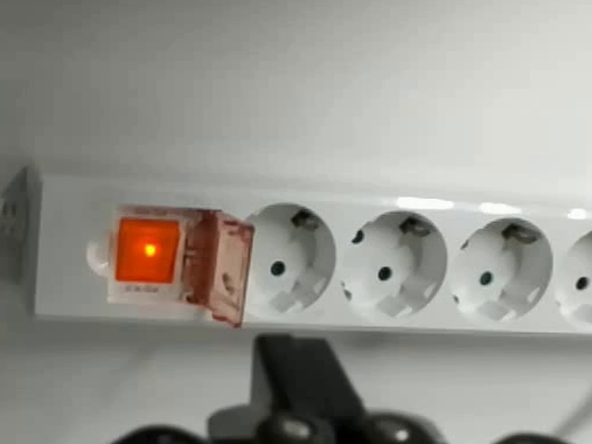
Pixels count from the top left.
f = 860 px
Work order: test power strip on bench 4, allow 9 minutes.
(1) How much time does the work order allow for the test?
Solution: 9 minutes
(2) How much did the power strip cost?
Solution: I can't tell its price from the photo.
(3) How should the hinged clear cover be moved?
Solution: Swing it gently on its hinge, without forcing it.
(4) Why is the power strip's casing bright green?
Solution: It isn't green; it's white.
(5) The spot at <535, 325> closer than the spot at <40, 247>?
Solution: no
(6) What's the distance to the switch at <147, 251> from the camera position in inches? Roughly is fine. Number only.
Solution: 11
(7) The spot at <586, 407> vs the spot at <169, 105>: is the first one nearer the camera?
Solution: no
